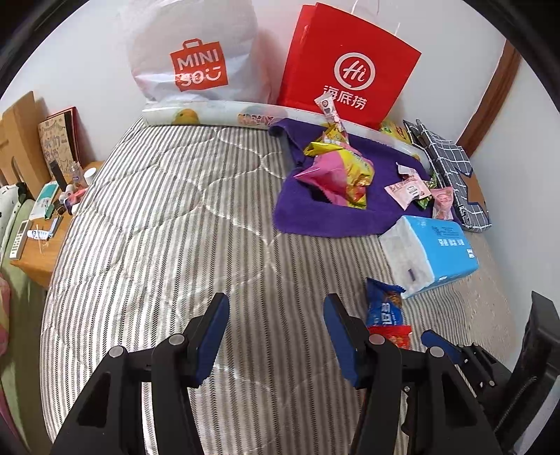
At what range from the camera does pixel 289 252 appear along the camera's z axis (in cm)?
22.4

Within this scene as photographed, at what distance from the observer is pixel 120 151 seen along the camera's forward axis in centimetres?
25.3

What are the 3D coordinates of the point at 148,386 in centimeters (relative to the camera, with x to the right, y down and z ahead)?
(-10.2, 11.4, 12.0)

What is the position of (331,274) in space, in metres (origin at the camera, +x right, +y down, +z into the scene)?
(0.057, 0.032, 0.220)

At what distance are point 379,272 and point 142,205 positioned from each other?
0.957 ft

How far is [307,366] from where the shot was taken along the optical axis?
0.529 ft

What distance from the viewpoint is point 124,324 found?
0.465ft

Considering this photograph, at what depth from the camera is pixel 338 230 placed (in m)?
0.237

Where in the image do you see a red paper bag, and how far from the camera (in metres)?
(350, 67), 0.286 metres

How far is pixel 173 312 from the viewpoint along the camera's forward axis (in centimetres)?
16.2

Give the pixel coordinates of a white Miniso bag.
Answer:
[196,56]

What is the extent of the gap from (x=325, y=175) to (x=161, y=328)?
210 millimetres

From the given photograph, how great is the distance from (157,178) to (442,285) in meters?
0.415

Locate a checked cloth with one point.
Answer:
(452, 168)

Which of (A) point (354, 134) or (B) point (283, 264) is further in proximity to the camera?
(A) point (354, 134)

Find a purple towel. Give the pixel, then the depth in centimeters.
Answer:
(315,217), 22.5 centimeters

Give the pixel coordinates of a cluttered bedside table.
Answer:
(34,245)

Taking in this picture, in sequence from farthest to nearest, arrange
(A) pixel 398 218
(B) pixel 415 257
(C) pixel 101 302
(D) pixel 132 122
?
(D) pixel 132 122 > (A) pixel 398 218 > (B) pixel 415 257 > (C) pixel 101 302

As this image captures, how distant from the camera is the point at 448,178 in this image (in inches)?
14.10

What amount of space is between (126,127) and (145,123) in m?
0.252

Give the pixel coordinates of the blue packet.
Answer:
(383, 305)

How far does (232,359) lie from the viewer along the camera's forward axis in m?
0.152

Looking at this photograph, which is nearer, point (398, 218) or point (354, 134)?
point (398, 218)
